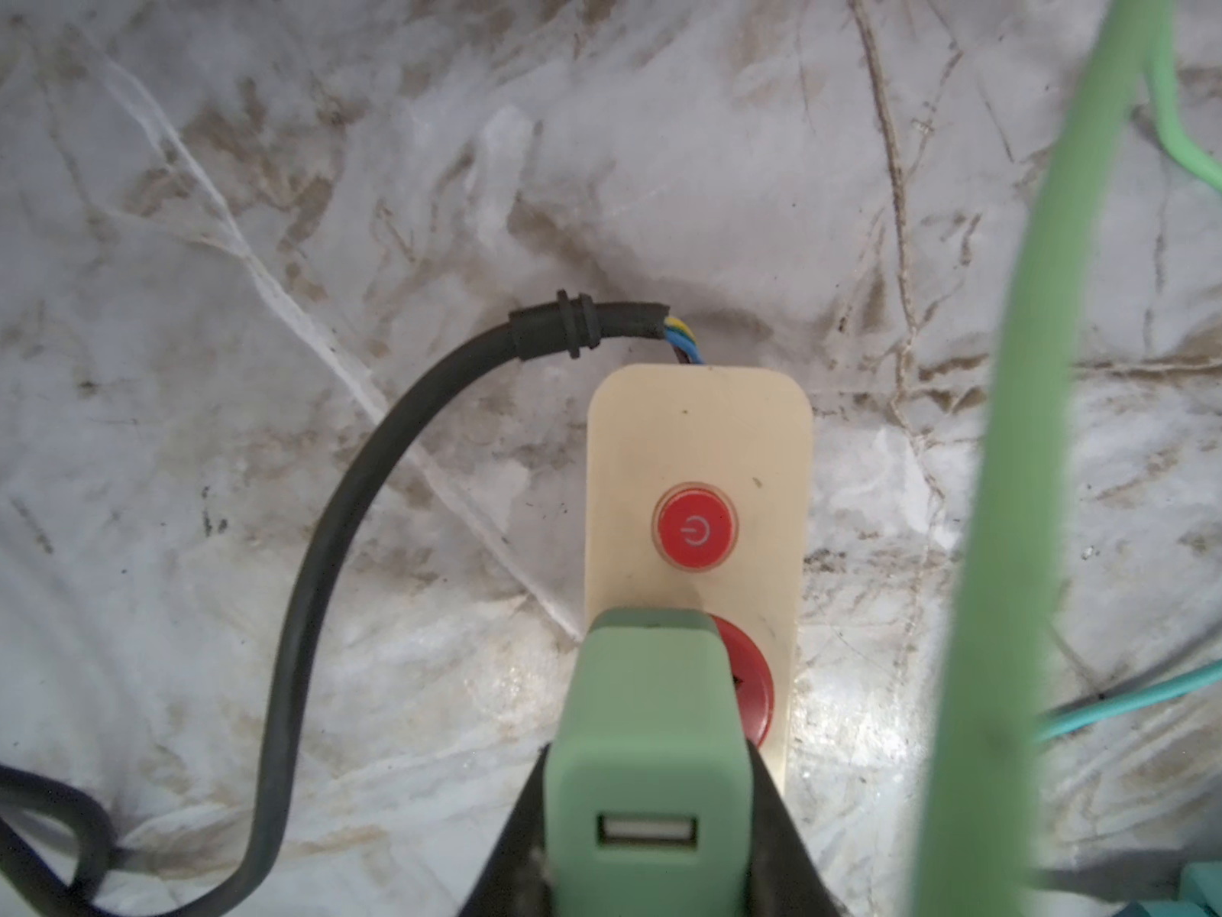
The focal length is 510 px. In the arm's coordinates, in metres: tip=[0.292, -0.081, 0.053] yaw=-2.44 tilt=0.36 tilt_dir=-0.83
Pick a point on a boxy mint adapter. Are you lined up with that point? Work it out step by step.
Boxy mint adapter: at (651, 715)
Spot straight below the gripper: (650, 767)
Error right in the picture ~ 0.000 m
Error up in the picture ~ 0.022 m
Picture right, in the arm's axes = (cos(yaw), sin(yaw)) = (cos(-2.44), sin(-2.44)) = (-0.764, -0.645)
Picture up, in the arm's axes = (-sin(yaw), cos(yaw)) = (0.645, -0.764)
Move = error right * picture right + error up * picture up = 0.000 * (-0.764, -0.645) + 0.022 * (0.645, -0.764) = (0.014, -0.017) m
Goal = tip + move = (0.292, -0.081) + (0.014, -0.017) = (0.306, -0.098) m
Distance to move = sqrt(0.014**2 + (-0.017)**2) = 0.022 m
Lined up (within 0.02 m)? 0.022 >= 0.02, so no
